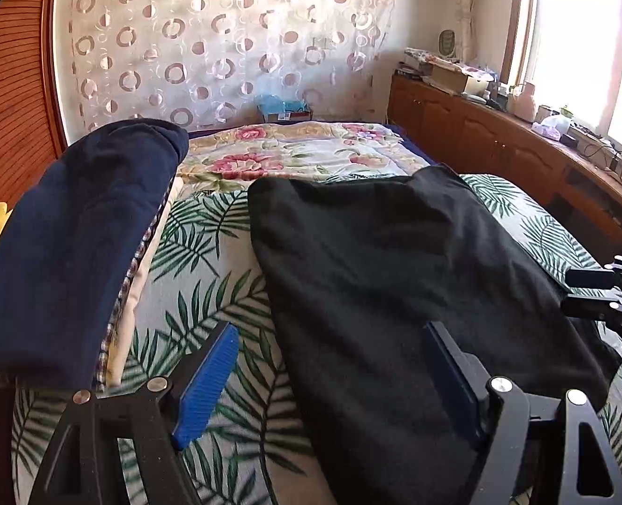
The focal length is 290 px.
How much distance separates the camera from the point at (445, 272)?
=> Somewhere near 21 centimeters.
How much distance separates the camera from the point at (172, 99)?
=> Somewhere near 150 centimeters.
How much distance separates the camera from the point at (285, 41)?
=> Somewhere near 148 centimeters.
